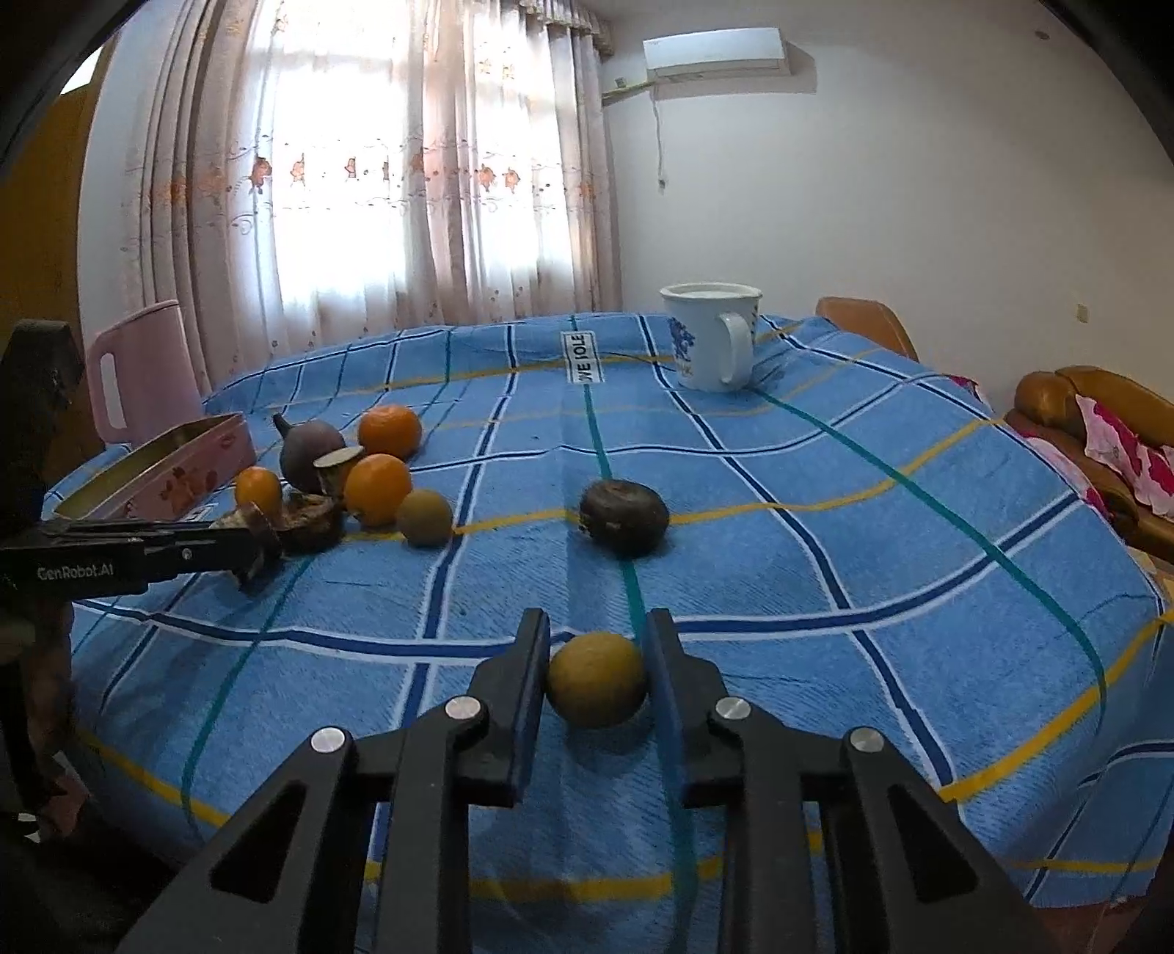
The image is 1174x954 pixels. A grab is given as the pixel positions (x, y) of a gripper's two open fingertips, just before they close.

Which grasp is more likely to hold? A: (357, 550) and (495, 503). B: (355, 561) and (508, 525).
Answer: A

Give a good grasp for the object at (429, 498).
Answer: [[357, 544], [499, 507]]

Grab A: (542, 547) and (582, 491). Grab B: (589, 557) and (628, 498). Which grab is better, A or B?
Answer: B

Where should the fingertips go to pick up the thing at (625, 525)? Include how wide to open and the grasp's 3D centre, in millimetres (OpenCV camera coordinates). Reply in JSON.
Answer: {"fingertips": [[528, 526], [721, 529]], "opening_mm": 83, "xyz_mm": [13, 10, 191]}

